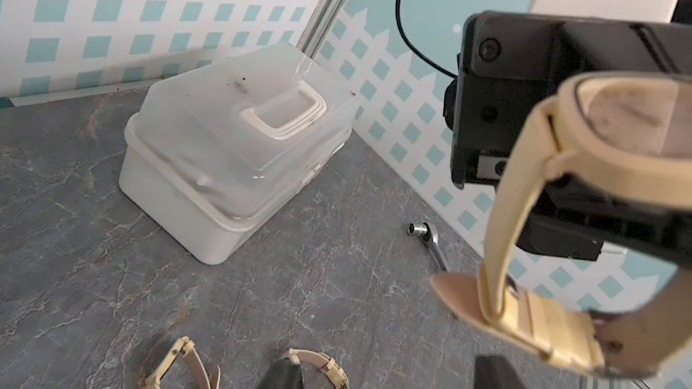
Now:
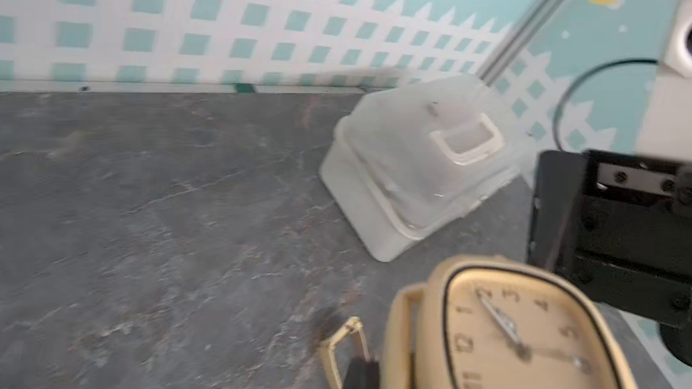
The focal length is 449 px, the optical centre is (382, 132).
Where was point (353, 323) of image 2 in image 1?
[182, 346]
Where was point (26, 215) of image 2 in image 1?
out of view
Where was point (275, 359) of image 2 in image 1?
out of view
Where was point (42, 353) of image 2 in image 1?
out of view
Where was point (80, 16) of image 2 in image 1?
out of view
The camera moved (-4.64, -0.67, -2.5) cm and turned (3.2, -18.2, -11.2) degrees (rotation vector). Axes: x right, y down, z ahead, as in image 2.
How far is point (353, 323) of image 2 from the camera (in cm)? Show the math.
Match in image 1: (182, 346)
Lens distortion: small, but non-square pixels can throw off triangulation
Estimated depth ≈ 42.2 cm
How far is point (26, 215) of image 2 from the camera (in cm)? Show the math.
Match in image 1: out of view, so can't triangulate
Estimated depth ≈ 35.8 cm
